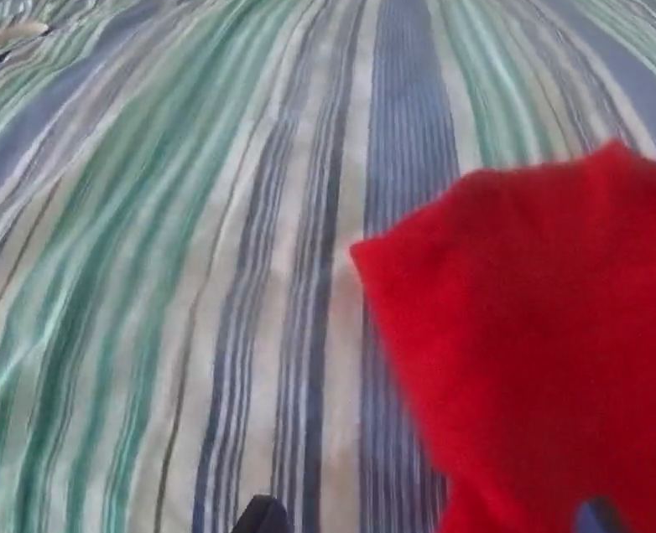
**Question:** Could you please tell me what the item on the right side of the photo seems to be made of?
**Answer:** Soft fabric

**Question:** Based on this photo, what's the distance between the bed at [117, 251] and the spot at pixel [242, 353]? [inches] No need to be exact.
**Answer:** ~4 inches

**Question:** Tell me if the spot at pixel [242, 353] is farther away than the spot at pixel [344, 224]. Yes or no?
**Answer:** no

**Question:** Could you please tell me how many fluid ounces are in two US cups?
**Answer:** There are 16 US fluid ounces in two US cups.

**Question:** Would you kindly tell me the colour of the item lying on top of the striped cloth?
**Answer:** The item is bright red.

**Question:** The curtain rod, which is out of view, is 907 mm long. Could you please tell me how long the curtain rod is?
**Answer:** 907 mm

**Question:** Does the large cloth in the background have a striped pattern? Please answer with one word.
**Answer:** Yes

